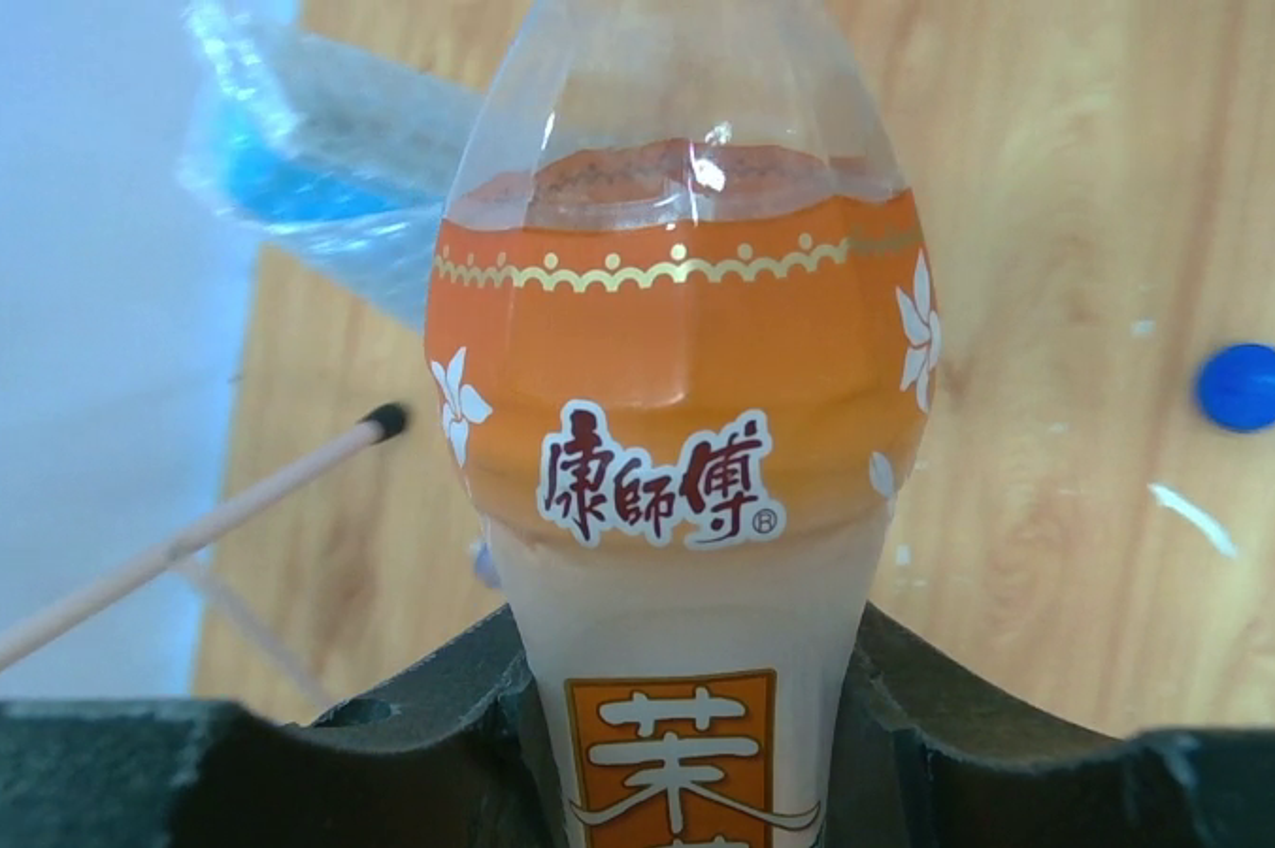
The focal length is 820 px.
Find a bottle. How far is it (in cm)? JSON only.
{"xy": [685, 311], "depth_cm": 6.7}
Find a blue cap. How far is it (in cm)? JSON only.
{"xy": [1245, 387], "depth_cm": 27.3}
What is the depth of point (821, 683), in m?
0.083
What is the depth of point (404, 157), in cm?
25.9
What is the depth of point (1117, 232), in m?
0.307
